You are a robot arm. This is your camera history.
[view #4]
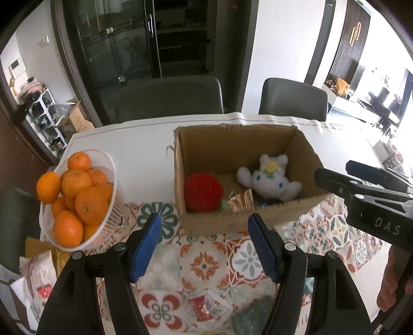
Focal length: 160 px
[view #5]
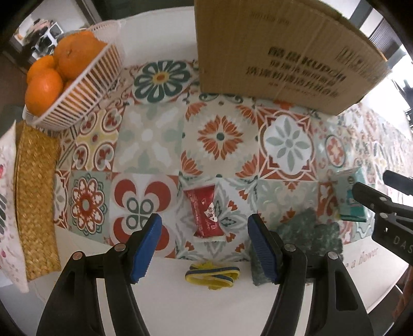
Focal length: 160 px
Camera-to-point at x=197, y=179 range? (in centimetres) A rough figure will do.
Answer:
The range from the camera to the point at x=197, y=179 is 18 cm.
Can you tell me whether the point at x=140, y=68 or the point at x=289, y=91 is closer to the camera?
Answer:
Looking at the point at x=140, y=68 and the point at x=289, y=91, what sits nearer the lens is the point at x=289, y=91.
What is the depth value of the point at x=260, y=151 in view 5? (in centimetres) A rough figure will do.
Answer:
The distance between the camera and the point at x=260, y=151 in view 5 comes out to 19 cm.
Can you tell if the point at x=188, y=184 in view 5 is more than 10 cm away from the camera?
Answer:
yes
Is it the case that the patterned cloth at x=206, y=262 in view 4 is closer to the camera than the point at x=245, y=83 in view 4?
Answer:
yes
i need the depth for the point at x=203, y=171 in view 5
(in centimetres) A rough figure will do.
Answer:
The distance from the camera to the point at x=203, y=171 in view 5 is 18 cm.
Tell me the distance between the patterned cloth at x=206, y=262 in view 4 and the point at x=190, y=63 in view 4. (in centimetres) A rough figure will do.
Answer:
The vector from the patterned cloth at x=206, y=262 in view 4 to the point at x=190, y=63 in view 4 has a length of 222 cm.
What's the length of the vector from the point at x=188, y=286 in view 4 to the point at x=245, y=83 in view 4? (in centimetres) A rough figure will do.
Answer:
A straight line from the point at x=188, y=286 in view 4 to the point at x=245, y=83 in view 4 would be 143 cm long.
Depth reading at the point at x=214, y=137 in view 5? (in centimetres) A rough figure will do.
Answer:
The range from the camera to the point at x=214, y=137 in view 5 is 19 cm.
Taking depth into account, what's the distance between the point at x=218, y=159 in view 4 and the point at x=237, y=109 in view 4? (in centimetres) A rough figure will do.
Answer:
The vector from the point at x=218, y=159 in view 4 to the point at x=237, y=109 in view 4 has a length of 131 cm.
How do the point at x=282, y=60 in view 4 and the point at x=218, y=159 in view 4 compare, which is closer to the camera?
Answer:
When the point at x=282, y=60 in view 4 and the point at x=218, y=159 in view 4 are compared by distance to the camera, the closer is the point at x=218, y=159 in view 4.
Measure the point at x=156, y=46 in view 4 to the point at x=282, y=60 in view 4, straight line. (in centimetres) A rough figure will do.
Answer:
A straight line from the point at x=156, y=46 in view 4 to the point at x=282, y=60 in view 4 would be 105 cm long.
